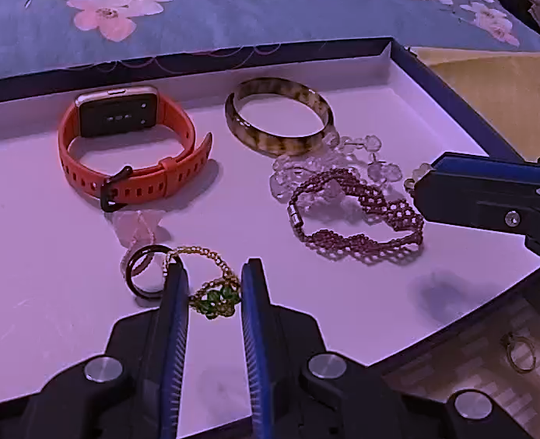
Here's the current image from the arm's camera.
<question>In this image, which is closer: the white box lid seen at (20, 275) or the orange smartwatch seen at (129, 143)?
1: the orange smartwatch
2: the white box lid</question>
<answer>2</answer>
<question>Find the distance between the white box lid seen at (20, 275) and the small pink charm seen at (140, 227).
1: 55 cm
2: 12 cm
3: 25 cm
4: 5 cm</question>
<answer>4</answer>
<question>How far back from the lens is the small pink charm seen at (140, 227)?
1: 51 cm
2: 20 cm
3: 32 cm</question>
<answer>2</answer>
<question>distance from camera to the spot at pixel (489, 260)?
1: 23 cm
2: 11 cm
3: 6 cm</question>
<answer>1</answer>
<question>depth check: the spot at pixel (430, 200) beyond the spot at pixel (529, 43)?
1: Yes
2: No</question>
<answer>2</answer>
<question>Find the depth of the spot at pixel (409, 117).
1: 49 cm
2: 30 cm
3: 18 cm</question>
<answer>2</answer>
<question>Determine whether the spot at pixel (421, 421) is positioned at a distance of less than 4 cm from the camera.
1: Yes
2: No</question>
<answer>2</answer>
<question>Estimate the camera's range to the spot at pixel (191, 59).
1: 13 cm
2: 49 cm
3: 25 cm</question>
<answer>3</answer>
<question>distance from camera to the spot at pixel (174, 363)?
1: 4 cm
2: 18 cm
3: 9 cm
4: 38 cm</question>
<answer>3</answer>
